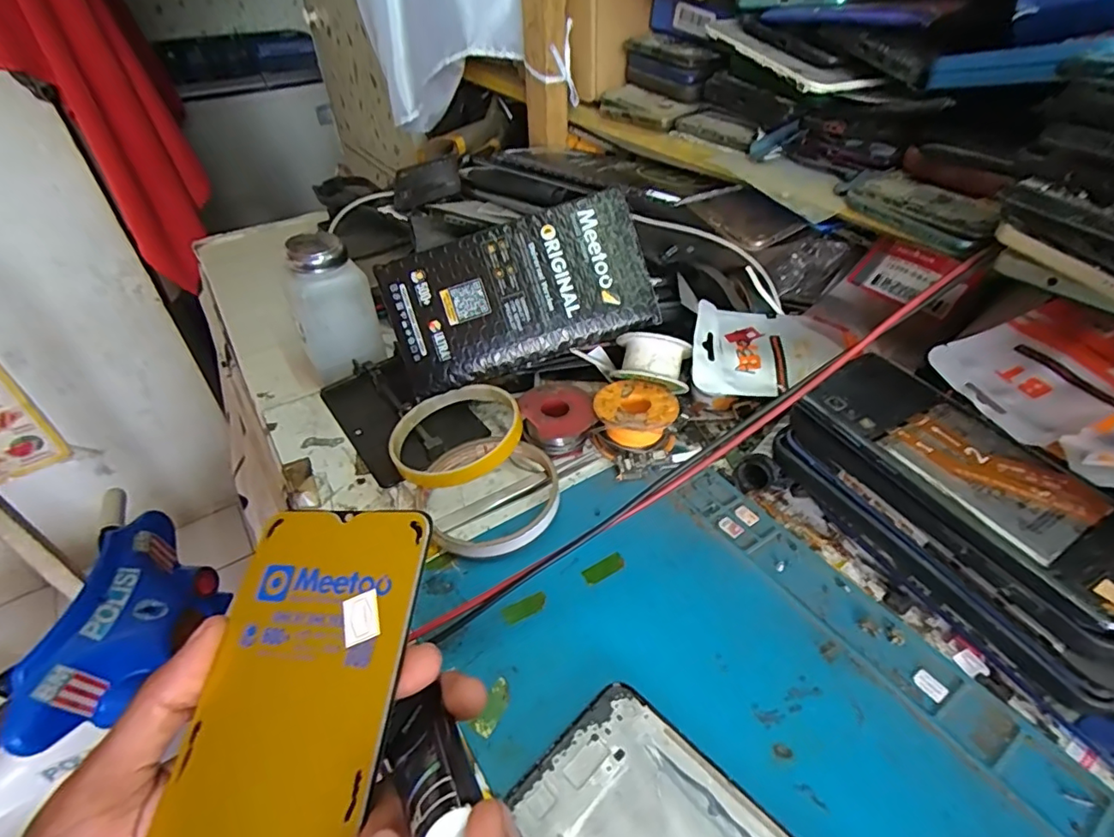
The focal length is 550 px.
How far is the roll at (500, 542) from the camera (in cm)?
32.4
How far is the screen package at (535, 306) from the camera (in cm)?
36.6
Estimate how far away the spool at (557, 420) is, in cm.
36.7
